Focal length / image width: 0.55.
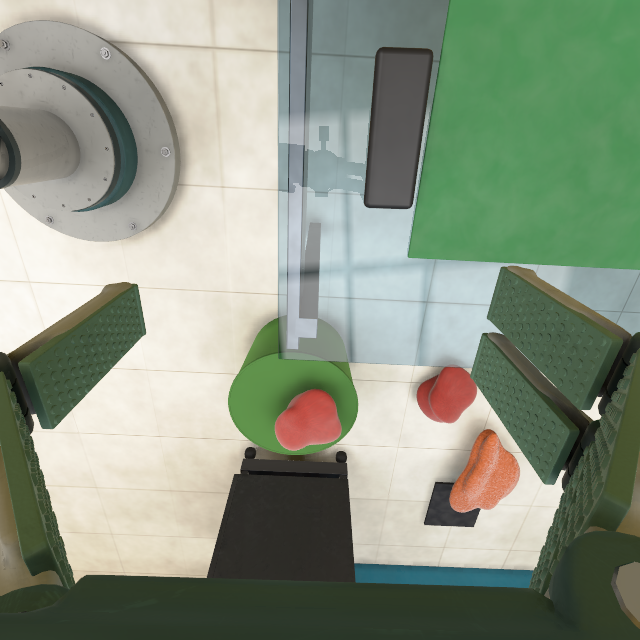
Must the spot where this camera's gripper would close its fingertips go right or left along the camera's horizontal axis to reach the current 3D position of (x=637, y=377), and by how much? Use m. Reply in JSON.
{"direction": "right", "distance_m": 0.078}

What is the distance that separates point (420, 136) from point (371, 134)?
0.054 metres

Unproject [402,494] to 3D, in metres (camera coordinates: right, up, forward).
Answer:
(0.395, -0.836, 1.745)

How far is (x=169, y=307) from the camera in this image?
1.311 meters

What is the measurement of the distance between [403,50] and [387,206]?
0.153 metres

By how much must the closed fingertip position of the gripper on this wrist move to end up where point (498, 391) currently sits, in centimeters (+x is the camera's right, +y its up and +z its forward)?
(8.2, -3.3, -1.3)

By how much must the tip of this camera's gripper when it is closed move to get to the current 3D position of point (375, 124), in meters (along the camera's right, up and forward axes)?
(0.063, 0.212, 0.222)

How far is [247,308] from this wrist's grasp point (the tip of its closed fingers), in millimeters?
1164

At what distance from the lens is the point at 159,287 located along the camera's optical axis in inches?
50.26

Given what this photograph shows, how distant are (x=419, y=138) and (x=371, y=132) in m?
0.054

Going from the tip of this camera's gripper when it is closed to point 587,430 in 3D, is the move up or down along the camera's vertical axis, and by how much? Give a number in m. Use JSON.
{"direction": "down", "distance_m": 0.038}

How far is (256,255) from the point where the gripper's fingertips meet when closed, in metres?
1.088

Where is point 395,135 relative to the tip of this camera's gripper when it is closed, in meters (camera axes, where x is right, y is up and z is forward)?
(0.086, 0.202, 0.226)

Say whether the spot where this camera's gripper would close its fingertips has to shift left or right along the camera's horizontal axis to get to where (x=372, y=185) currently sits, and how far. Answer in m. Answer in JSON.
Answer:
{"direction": "right", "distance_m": 0.064}

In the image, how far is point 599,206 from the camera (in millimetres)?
442

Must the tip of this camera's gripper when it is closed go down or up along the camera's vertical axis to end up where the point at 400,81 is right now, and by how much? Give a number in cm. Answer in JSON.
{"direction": "up", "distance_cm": 24.7}

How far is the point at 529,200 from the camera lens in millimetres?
440

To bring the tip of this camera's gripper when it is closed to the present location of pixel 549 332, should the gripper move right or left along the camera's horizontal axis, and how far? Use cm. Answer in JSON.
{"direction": "right", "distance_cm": 8.5}

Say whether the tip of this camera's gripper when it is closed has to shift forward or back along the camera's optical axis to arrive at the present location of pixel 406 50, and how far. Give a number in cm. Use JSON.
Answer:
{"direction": "forward", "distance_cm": 19.3}

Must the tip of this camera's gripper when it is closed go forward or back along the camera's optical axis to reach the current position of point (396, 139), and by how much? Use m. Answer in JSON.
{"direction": "forward", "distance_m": 0.228}
